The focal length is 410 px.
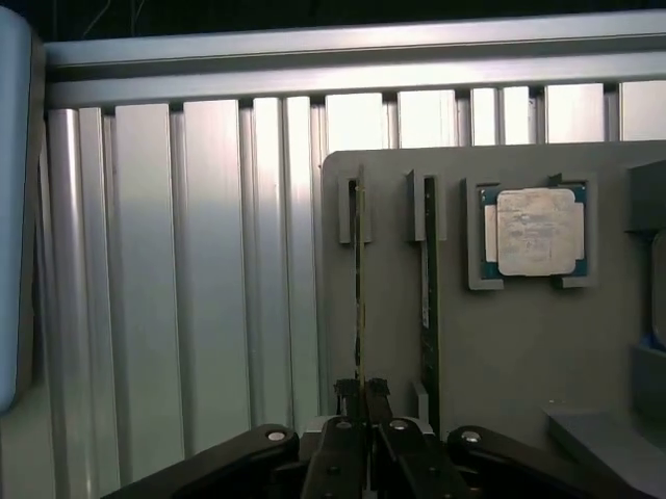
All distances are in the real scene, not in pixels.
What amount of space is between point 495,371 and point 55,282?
0.254 meters

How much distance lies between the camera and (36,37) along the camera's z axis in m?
0.213

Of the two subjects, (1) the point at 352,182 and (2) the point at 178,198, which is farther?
(2) the point at 178,198

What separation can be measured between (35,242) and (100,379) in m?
0.088

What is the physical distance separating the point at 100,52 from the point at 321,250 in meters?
0.168

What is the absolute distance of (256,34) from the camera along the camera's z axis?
0.226 metres

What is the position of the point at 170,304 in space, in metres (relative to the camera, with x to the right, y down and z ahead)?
(-0.092, 0.028, 0.233)

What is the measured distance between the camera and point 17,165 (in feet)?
0.672

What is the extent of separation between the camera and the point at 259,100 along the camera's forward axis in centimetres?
22.9

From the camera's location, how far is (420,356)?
8.65 inches

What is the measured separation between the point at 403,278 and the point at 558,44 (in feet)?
0.503

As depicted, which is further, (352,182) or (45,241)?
(45,241)

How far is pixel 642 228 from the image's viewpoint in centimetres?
20.6

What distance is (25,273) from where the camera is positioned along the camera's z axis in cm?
21.1

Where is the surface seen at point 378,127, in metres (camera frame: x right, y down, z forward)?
(0.026, -0.070, 0.226)

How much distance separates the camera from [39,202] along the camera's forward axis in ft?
0.771

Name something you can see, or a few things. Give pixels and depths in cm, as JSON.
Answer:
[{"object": "grey holder", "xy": [500, 343], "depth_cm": 21.8}, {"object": "square silver processor", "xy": [539, 232], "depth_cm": 20.3}]
